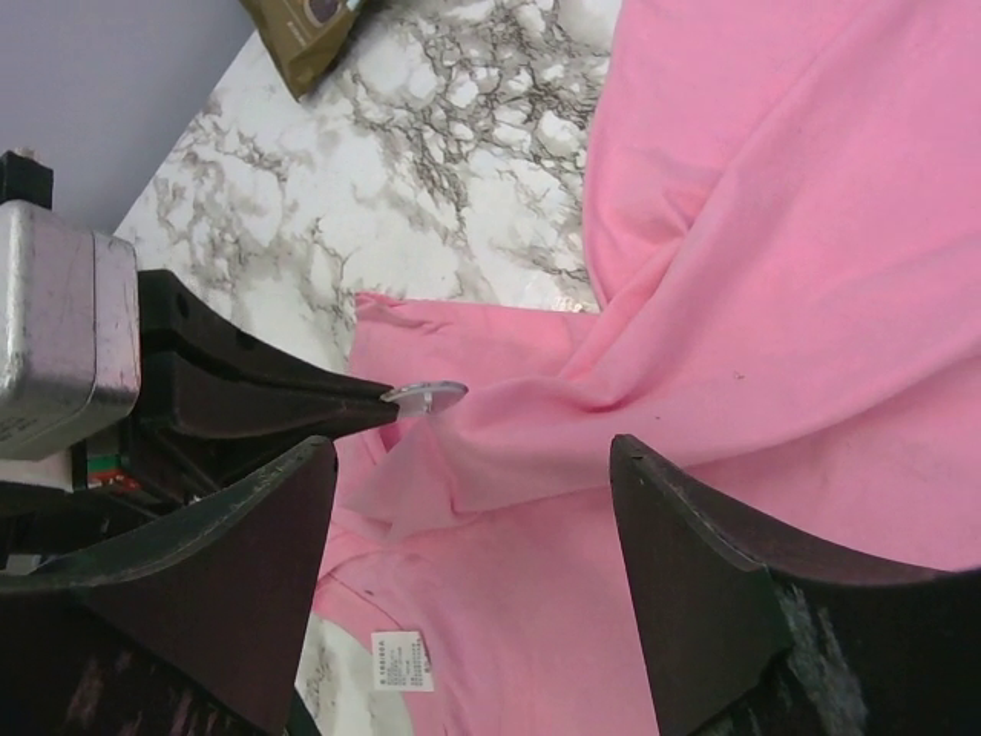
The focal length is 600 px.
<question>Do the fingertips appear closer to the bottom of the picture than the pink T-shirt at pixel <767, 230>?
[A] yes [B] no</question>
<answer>A</answer>
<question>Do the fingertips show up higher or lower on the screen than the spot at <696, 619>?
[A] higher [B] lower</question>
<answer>A</answer>
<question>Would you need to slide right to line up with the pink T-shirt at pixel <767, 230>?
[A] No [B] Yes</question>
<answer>B</answer>
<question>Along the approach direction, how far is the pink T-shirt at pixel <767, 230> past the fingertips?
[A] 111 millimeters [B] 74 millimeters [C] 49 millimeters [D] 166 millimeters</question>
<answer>D</answer>
